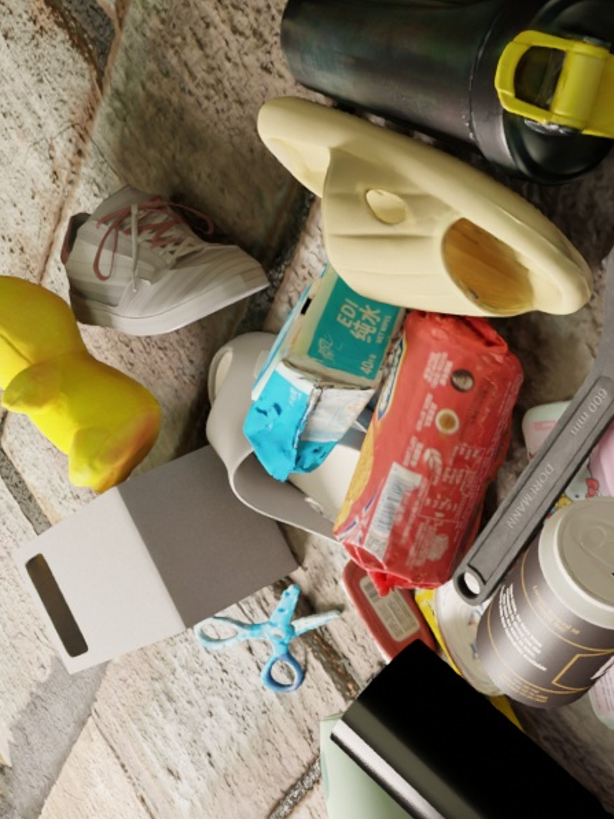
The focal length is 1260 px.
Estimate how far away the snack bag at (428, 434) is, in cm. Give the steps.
Edges: (479, 318), (384, 592)
True size parallel to the image plane ≈ 16.9 cm
Size in the image = √((479 − 384)² + (592 − 318)²) = 290 px
Depth = focal length × true size ÷ size in the image = 1260 × 16.9 ÷ 290 = 73.4 cm
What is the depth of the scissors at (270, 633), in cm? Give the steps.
Edges: (199, 623), (302, 684)
True size parallel to the image plane ≈ 9.3 cm
Size in the image = √((302 − 199)² + (684 − 623)²) = 120 px
Depth = focal length × true size ÷ size in the image = 1260 × 9.3 ÷ 120 = 97.7 cm
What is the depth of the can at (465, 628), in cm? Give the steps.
Edges: (454, 579), (483, 694)
True size parallel to the image plane ≈ 7.2 cm
Size in the image = √((483 − 454)² + (694 − 579)²) = 119 px
Depth = focal length × true size ÷ size in the image = 1260 × 7.2 ÷ 119 = 76.2 cm
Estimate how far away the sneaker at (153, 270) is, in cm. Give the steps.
Edges: (64, 268), (263, 268)
True size parallel to the image plane ≈ 14.5 cm
Size in the image = 263 − 64 = 199 px
Depth = focal length × true size ÷ size in the image = 1260 × 14.5 ÷ 199 = 91.8 cm
